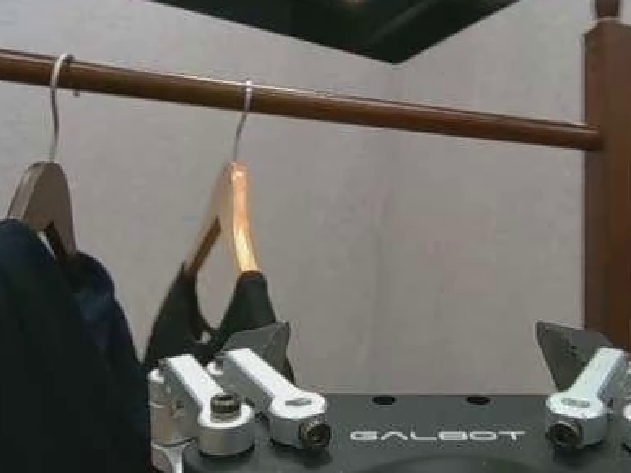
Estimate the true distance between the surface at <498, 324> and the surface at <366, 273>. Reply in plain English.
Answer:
The distance from the surface at <498, 324> to the surface at <366, 273> is 0.74 metres.
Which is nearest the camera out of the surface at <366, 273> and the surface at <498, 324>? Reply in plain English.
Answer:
Comparing how far the surface at <366, 273> and the surface at <498, 324> are from the camera, the nearer is the surface at <498, 324>.
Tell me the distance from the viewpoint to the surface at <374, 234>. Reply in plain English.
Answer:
In this image, the depth of the surface at <374, 234> is roughly 2.54 metres.
